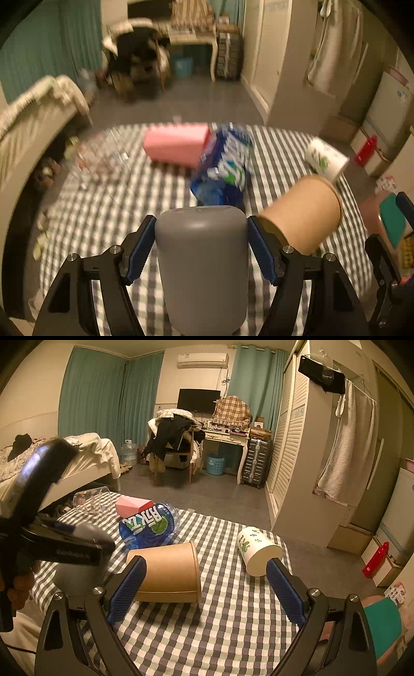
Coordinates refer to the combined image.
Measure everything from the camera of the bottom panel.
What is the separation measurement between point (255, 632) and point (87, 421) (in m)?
3.44

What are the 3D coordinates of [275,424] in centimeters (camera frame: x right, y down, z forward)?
(107.1, -140.9, 206.5)

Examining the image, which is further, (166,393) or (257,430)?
(166,393)

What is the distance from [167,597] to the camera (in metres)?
0.17

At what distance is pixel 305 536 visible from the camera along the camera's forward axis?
1.18m

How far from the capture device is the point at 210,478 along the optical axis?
2335 millimetres

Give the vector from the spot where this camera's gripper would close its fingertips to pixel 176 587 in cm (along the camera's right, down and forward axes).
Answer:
(-3.5, 4.6, 3.3)

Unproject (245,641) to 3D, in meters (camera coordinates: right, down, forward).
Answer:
(0.050, 0.168, 0.155)

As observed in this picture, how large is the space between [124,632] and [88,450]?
1.44 metres

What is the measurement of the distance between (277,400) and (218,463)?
1460 mm

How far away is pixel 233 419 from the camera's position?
2.10 m

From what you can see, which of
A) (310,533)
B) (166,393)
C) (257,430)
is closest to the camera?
(310,533)

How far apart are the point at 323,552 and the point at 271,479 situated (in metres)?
1.21

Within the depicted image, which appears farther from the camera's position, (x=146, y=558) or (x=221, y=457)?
(x=221, y=457)

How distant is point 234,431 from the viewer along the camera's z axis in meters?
2.00

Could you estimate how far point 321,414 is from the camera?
72.8 centimetres

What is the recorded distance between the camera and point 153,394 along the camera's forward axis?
2381 mm

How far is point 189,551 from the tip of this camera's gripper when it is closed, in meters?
0.06

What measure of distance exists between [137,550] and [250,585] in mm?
187

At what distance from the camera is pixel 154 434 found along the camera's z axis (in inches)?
59.89

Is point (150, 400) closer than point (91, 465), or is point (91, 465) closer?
point (91, 465)

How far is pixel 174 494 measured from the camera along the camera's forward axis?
1.70 m

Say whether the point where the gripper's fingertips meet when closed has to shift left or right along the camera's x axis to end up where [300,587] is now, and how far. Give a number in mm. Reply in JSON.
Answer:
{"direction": "right", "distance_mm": 52}

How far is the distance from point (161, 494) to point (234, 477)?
4.362 ft

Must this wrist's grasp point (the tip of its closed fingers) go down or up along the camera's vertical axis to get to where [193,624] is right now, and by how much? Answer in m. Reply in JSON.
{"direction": "down", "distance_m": 0.111}

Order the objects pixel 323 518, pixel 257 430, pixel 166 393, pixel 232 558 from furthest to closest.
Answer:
pixel 166 393, pixel 257 430, pixel 323 518, pixel 232 558

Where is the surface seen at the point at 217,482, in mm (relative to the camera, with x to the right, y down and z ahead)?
(150, -446, 2234)
